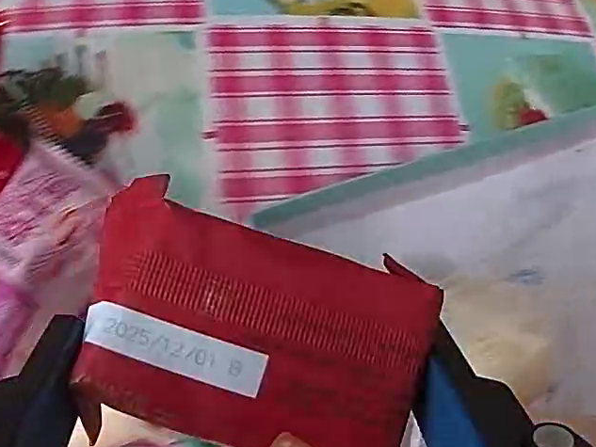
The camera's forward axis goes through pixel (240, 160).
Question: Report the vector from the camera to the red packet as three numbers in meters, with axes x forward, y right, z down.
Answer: [0.100, 0.003, 0.029]

